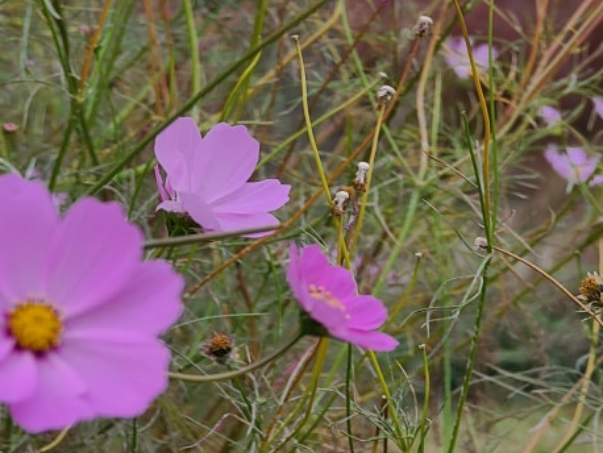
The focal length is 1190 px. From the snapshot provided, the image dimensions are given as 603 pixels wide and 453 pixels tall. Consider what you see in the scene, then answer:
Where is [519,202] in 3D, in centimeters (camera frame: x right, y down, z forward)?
(39, -4, 214)

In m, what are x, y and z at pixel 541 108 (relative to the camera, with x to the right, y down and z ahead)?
(0.17, -0.08, 0.85)

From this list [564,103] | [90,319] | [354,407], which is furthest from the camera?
[564,103]

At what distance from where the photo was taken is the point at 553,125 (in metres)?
0.85

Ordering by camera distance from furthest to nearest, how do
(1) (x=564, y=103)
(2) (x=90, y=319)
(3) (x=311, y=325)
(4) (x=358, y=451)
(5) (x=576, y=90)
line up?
(1) (x=564, y=103) → (5) (x=576, y=90) → (4) (x=358, y=451) → (3) (x=311, y=325) → (2) (x=90, y=319)

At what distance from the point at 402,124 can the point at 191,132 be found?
0.63 meters

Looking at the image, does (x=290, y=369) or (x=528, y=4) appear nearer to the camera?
(x=290, y=369)

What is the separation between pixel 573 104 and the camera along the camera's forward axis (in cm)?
276

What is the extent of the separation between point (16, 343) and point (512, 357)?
1.58 metres

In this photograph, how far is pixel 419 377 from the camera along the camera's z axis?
1.02 meters

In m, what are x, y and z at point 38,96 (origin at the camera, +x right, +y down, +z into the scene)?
(-0.23, -0.11, 1.06)

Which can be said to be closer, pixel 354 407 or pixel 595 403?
pixel 354 407

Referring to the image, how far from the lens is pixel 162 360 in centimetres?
25

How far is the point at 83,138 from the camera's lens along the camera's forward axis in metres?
0.76

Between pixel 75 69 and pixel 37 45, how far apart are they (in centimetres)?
16

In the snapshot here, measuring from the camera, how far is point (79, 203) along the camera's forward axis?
26cm

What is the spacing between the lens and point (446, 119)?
221cm

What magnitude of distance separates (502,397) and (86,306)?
1491mm

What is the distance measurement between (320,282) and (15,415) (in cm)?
12

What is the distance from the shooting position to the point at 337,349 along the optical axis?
0.87 m

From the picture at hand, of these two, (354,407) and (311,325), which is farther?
(354,407)

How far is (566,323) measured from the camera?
4.77 ft

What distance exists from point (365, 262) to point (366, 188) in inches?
14.4
